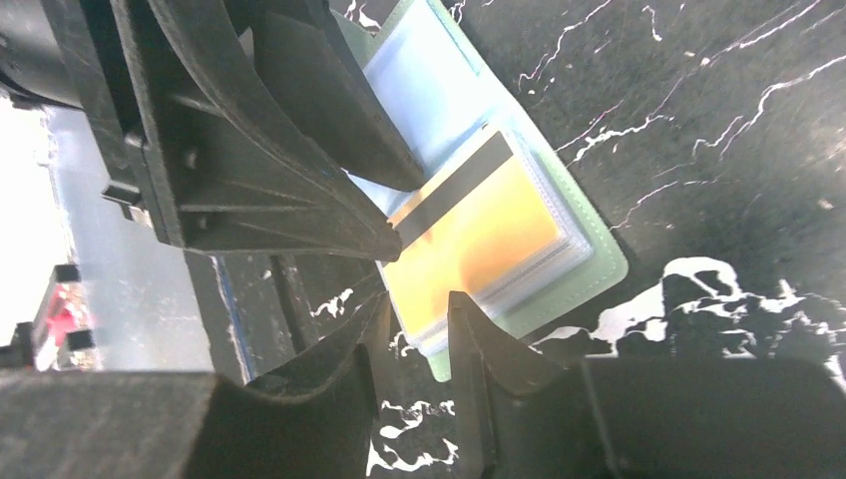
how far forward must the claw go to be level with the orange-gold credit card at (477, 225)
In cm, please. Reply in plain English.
Still 3.5 cm.

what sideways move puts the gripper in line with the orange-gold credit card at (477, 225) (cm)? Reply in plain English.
That's 3.0 cm to the right.

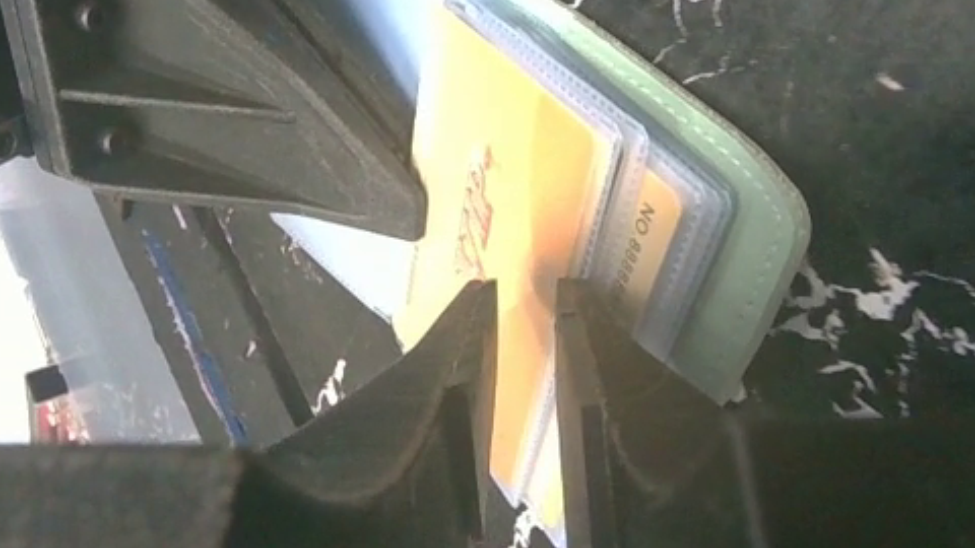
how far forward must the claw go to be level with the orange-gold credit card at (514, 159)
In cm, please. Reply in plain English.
Still 2.5 cm.

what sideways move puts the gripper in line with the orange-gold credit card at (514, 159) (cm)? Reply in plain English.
That's 0.4 cm to the right.

